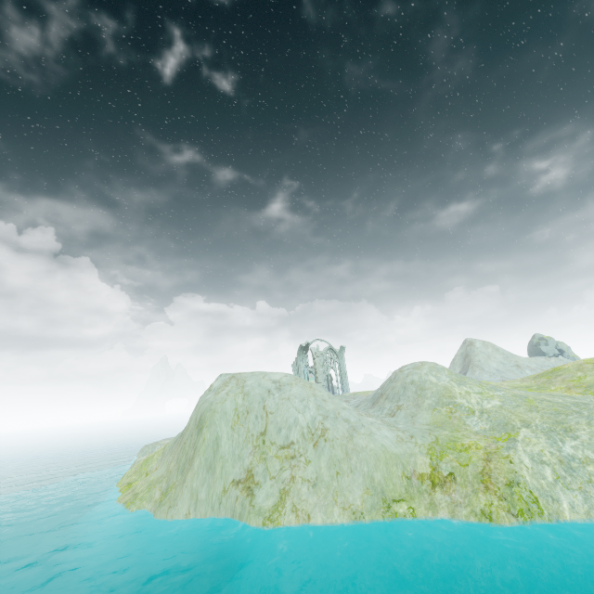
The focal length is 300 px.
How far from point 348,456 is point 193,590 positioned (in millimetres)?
10118

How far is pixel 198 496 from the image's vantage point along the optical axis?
60.9ft

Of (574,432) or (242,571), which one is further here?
(574,432)

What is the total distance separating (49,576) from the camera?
57.7ft

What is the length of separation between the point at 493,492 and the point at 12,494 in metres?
56.9

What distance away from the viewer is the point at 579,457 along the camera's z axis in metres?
14.9

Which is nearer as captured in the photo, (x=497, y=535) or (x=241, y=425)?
(x=497, y=535)

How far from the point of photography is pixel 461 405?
2094cm

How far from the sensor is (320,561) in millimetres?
13555

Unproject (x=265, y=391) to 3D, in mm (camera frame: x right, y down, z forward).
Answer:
(-2373, 7191, 22672)

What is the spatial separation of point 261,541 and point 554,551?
505 inches

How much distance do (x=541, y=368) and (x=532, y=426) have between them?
55.0m

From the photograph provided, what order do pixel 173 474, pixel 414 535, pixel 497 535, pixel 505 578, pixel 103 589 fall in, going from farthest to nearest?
pixel 173 474
pixel 103 589
pixel 414 535
pixel 497 535
pixel 505 578

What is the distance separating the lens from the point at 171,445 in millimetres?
28047

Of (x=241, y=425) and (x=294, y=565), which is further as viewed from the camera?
(x=241, y=425)

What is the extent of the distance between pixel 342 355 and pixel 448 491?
121 ft

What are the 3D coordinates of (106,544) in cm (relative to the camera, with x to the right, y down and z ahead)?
(-1173, 1521, 1827)

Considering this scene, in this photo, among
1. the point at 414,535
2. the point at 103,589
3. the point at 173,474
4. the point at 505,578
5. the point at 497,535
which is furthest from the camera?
the point at 173,474

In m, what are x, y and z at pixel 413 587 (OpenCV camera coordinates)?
(4.77, 11.87, 12.16)

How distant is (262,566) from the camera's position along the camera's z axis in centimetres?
1372

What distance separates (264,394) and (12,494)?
44.3m

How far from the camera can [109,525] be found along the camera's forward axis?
63.9 ft

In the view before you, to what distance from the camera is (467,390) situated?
72.4 ft
